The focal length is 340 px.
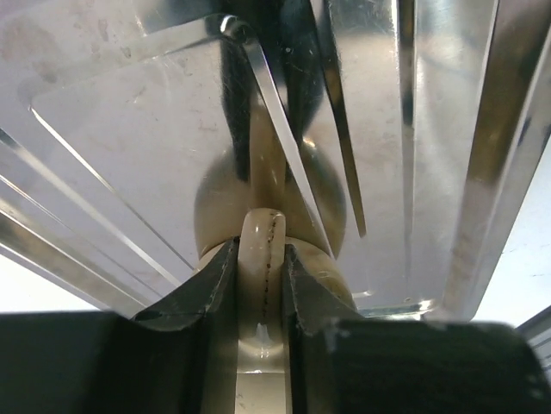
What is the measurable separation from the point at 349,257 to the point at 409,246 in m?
0.033

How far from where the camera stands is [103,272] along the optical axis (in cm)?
22.2

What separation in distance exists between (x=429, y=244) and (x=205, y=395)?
16.2 cm

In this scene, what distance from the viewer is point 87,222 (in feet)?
0.585

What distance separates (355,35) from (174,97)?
0.203ft

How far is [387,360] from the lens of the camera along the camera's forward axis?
3.1cm

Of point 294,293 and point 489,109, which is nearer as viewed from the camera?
point 294,293

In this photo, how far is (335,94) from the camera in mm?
113

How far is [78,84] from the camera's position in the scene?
11.3 centimetres

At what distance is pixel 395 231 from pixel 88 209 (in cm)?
15.7

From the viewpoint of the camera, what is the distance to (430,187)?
0.148m

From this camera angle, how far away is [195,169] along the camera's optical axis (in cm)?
14.4

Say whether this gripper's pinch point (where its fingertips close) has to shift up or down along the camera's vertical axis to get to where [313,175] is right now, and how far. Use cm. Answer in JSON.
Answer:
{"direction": "up", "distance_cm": 3.2}

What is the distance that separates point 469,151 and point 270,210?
8.1cm

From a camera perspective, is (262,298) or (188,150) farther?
(188,150)

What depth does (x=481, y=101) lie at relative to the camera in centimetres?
11.3

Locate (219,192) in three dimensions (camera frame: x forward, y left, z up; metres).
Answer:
(0.155, 0.025, 0.008)

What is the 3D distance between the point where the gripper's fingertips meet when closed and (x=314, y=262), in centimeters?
2.6

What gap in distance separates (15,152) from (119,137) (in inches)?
1.88

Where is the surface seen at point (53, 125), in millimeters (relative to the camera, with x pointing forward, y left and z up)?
(127, 84, 32)

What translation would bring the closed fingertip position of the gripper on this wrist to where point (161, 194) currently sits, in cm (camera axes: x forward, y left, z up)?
(0.8, 4.7, 2.5)

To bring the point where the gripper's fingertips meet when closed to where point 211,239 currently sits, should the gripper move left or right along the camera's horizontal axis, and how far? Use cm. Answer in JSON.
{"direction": "left", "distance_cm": 2.9}

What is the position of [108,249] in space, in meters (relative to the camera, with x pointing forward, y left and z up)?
(0.199, 0.098, -0.023)

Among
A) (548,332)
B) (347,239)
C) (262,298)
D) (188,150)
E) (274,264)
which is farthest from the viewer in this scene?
(548,332)

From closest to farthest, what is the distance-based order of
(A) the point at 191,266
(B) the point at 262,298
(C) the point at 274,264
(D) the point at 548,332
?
(B) the point at 262,298
(C) the point at 274,264
(A) the point at 191,266
(D) the point at 548,332

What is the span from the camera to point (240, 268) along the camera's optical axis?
11.1cm
